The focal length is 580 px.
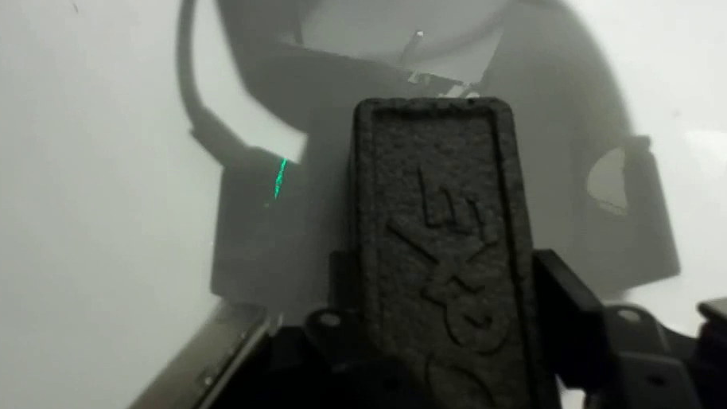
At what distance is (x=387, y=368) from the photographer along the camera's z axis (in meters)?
0.099

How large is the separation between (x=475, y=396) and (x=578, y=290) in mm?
37

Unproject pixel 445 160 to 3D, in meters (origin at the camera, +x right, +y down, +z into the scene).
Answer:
(0.025, -0.013, 0.177)

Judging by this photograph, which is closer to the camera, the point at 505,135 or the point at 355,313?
the point at 355,313

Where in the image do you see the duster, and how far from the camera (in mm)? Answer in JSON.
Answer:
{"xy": [437, 157], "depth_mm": 177}

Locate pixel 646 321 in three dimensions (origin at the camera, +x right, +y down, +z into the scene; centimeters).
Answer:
(5.9, 2.5, 12.4)

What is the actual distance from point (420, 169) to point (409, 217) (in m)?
0.016

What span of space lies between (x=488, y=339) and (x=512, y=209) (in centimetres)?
3.8

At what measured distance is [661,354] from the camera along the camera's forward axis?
10.9 centimetres

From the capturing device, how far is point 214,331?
115 millimetres

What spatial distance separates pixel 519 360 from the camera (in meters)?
0.152

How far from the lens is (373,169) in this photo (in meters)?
0.172

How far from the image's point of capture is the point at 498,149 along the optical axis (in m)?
0.179

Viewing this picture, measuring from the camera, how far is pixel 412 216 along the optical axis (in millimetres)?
167

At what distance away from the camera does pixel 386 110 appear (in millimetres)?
181

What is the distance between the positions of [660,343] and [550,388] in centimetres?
3.6
